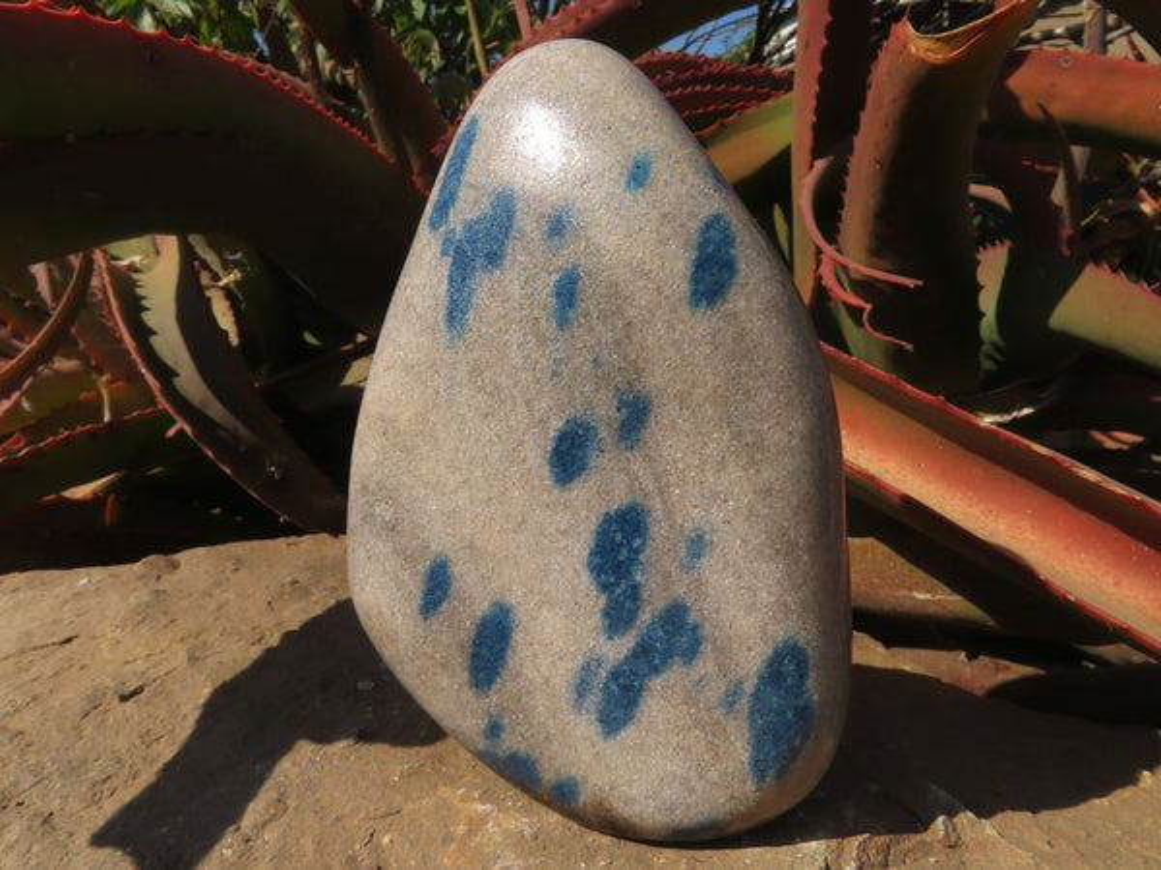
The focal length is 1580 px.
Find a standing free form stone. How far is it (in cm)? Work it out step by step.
Pixel: (604, 470)
Opposite edges: (540, 47), (668, 836)
Apparent span = sqrt((668 - 540)^2 + (836 - 47)^2) = 799 px
True span: about 19.5 cm
Depth = focal length * true span / apparent span = 1580 * 19.5 / 799 = 38.6 cm
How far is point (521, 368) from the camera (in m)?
0.388
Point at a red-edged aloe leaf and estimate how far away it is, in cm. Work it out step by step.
Pixel: (215, 391)
Opposite edges: (103, 263), (324, 530)
Apparent span = sqrt((324 - 103)^2 + (530 - 263)^2) = 347 px
True span: about 11.3 cm
Depth = focal length * true span / apparent span = 1580 * 11.3 / 347 = 51.5 cm
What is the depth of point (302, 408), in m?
0.590
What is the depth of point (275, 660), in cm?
45.8
